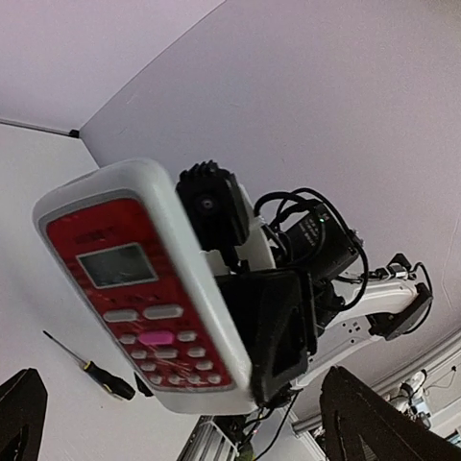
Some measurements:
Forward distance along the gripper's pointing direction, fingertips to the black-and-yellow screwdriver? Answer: Close to 22 cm.
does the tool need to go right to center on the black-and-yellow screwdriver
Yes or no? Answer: no
